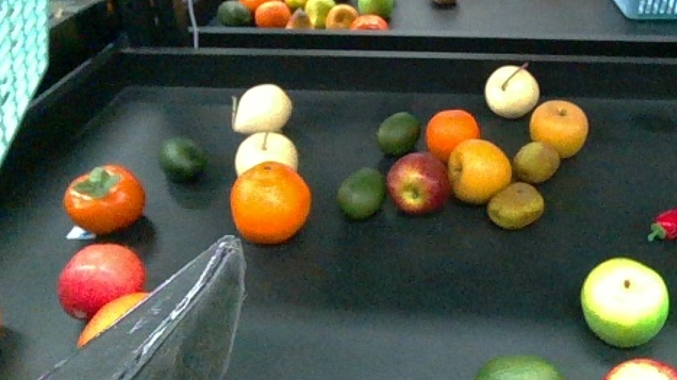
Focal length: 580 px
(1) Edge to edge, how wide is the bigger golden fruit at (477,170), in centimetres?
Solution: The estimated width of the bigger golden fruit at (477,170) is 8.6 centimetres.
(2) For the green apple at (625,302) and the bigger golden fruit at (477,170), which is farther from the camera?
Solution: Comparing the green apple at (625,302) with the bigger golden fruit at (477,170), the object at greater depth is the bigger golden fruit.
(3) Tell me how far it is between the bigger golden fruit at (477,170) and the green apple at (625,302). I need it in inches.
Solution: Between the bigger golden fruit at (477,170) and the green apple at (625,302), the distance is 10.0 inches.
